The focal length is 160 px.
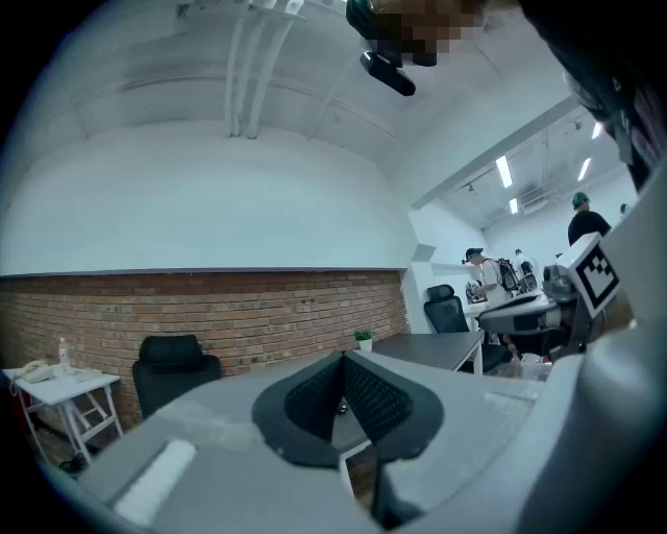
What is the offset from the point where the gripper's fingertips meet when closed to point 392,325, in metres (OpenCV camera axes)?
(0.534, 0.497, 1.318)

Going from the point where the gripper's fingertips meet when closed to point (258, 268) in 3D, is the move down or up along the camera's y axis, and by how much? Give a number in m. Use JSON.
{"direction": "up", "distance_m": 0.058}

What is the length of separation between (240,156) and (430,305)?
2266 mm

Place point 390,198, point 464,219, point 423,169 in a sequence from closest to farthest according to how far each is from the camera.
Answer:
point 423,169 → point 390,198 → point 464,219

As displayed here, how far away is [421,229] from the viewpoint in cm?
159.9

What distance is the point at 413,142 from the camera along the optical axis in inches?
61.83

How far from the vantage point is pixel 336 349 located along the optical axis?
1.113 meters

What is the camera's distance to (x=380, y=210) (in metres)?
1.705

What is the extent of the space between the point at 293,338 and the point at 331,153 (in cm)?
201.7

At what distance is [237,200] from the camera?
969 mm

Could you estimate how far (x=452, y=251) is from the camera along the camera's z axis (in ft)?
7.980

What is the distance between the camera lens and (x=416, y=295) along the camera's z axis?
1495mm

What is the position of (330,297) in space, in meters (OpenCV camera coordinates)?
(-0.044, 0.227, 1.233)

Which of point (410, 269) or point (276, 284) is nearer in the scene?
point (276, 284)

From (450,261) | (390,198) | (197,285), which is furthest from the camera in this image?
(450,261)

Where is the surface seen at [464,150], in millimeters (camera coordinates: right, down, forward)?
(1285, -1193, 1086)

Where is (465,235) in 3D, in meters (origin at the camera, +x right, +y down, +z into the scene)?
(3.183, -0.843, 3.200)

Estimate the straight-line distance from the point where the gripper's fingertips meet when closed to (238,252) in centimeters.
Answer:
100.3

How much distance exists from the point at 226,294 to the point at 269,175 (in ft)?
3.298

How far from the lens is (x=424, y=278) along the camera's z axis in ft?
5.219

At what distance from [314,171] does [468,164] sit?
1550 millimetres

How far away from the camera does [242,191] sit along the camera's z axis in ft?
3.308

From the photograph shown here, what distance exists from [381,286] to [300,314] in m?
0.844

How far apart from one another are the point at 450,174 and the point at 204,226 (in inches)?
85.52

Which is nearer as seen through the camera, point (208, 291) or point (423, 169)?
point (208, 291)

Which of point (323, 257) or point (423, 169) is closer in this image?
point (323, 257)

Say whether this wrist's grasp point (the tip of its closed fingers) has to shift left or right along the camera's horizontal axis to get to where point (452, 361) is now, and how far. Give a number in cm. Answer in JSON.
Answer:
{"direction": "right", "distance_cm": 54.4}
